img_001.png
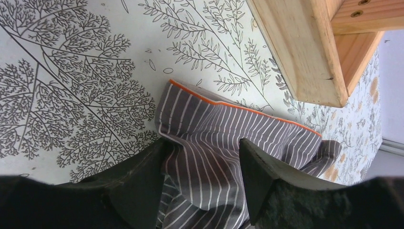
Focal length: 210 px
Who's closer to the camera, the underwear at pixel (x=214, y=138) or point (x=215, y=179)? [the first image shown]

Point (x=215, y=179)

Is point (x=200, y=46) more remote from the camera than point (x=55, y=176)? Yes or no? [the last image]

Yes

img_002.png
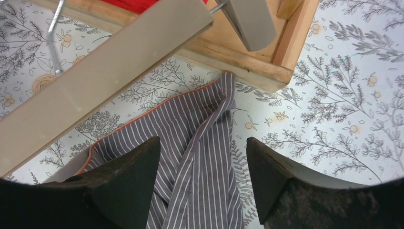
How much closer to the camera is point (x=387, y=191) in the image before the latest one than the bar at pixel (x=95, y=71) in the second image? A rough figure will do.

89 millimetres

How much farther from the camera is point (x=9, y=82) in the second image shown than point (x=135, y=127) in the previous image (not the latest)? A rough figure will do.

131 millimetres

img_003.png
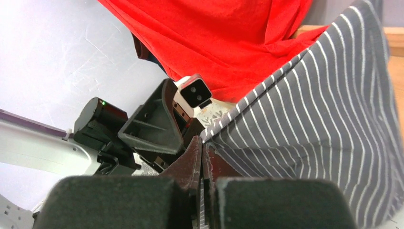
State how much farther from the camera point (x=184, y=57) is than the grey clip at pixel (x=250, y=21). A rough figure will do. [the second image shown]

133 millimetres

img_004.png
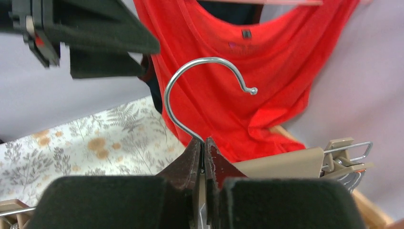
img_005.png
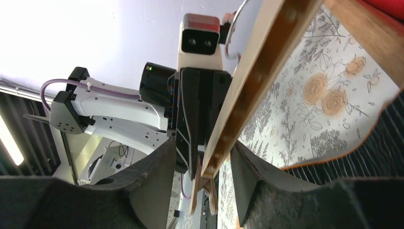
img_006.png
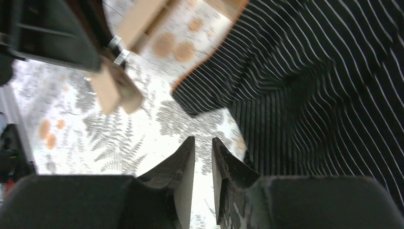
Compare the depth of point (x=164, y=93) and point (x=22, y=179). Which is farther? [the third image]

Point (x=22, y=179)

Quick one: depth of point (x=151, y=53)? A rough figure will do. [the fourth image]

180 millimetres

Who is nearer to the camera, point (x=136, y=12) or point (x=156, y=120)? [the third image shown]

Point (x=156, y=120)

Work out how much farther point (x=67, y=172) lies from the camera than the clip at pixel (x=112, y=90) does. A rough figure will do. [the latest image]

205 millimetres

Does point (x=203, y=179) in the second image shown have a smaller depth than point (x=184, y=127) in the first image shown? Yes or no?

No

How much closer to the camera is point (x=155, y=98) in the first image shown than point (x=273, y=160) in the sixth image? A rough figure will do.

54 millimetres

